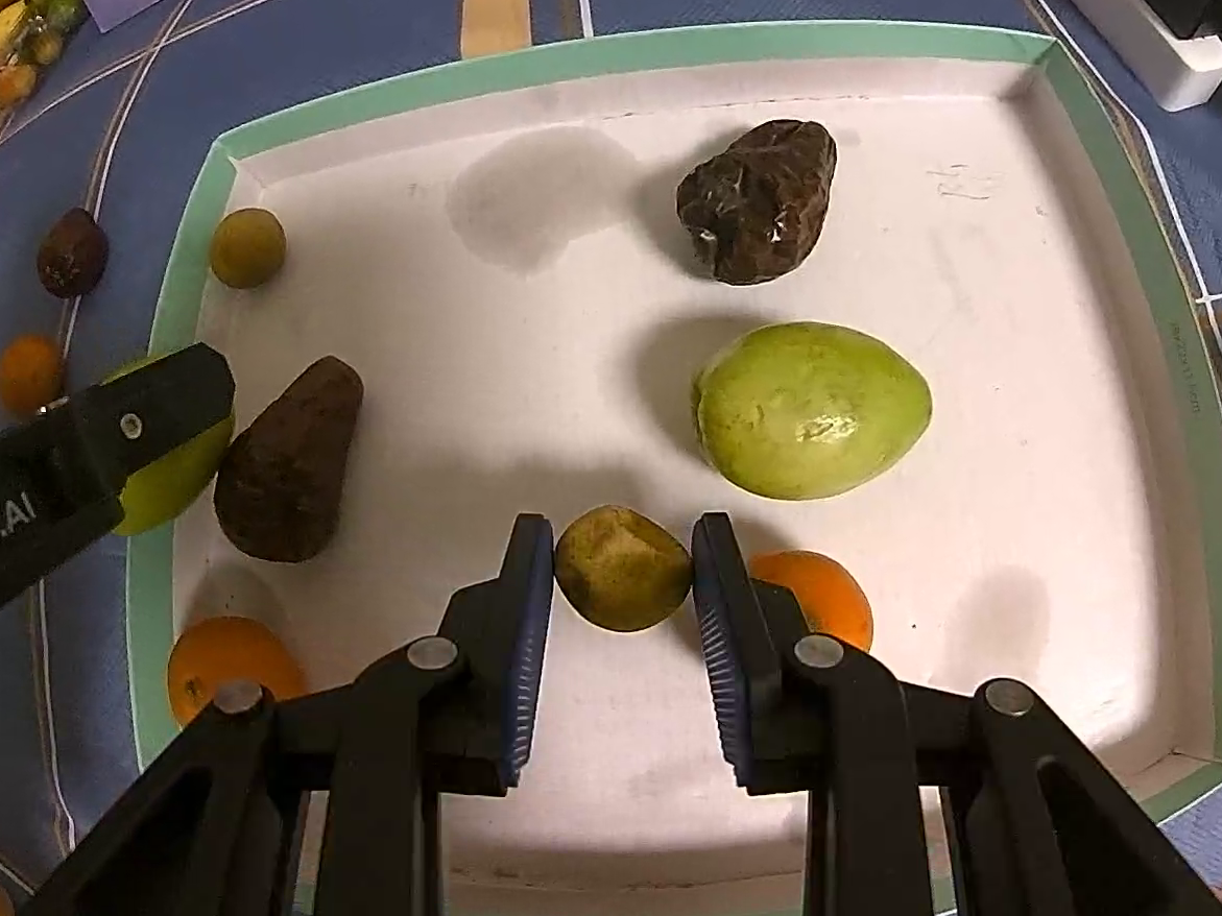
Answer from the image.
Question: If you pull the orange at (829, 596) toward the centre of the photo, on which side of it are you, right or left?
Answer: Left.

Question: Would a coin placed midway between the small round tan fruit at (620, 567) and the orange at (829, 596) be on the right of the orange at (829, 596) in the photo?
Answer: No.

